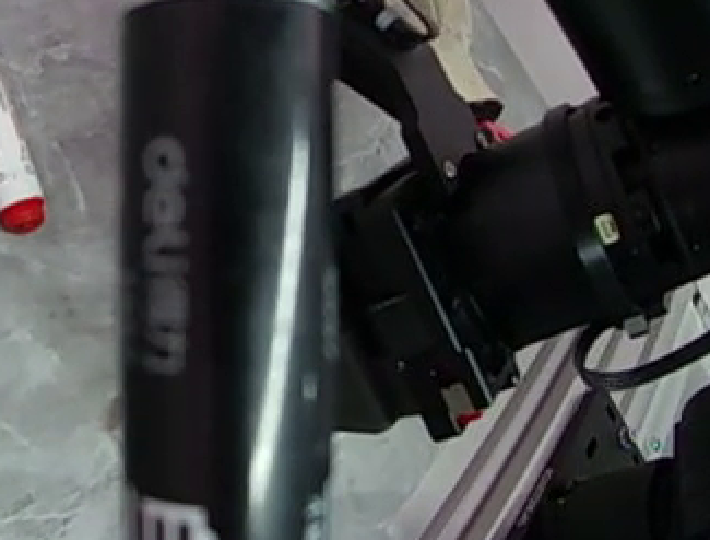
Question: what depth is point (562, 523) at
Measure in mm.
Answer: It's about 411 millimetres away.

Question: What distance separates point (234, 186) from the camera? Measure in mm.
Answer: 52 millimetres.

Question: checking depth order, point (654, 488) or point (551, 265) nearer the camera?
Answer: Point (551, 265) is closer to the camera.

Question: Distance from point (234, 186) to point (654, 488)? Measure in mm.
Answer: The distance is about 375 millimetres.

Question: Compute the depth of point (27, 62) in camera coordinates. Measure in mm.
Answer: Roughly 307 millimetres from the viewpoint.

